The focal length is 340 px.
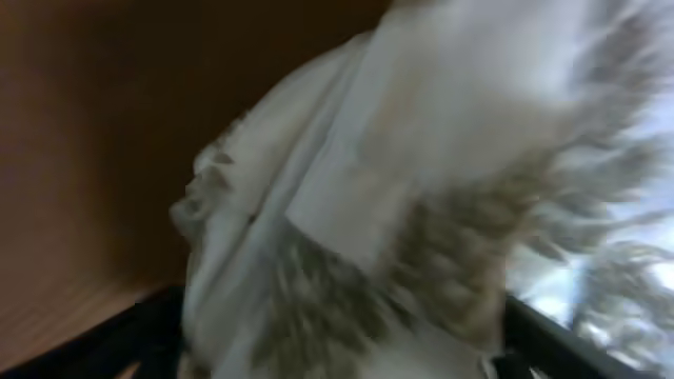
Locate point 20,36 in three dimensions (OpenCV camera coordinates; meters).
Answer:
(-0.082, -0.040, 0.089)

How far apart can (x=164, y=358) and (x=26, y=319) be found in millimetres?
55

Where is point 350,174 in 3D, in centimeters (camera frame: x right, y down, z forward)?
(0.4, -0.3, 8.6)

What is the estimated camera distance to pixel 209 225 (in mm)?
84

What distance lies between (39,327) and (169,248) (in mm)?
47

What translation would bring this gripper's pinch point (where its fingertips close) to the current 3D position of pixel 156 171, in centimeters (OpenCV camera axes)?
(-5.1, -4.0, 0.4)

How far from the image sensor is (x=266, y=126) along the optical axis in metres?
0.085

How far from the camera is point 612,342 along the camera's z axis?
4.36 inches

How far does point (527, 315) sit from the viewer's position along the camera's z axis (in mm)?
76

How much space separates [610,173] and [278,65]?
10.5cm

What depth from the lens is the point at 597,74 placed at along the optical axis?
101 millimetres

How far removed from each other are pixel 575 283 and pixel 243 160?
0.111 m

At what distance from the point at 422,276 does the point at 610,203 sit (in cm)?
6.9

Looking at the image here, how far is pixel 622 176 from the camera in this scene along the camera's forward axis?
0.104m

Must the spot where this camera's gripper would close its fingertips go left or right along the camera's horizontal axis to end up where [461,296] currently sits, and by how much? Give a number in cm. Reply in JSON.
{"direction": "right", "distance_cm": 3.2}

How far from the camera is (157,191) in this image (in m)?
0.100

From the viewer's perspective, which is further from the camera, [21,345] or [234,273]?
[21,345]

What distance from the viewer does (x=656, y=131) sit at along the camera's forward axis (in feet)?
0.334

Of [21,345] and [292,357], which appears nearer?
[292,357]

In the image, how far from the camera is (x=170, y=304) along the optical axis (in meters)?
0.086

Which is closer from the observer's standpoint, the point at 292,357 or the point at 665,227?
the point at 292,357

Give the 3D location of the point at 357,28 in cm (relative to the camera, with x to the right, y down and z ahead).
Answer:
(0.7, -4.6, 9.8)

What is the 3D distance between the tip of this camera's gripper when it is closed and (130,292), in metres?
0.064
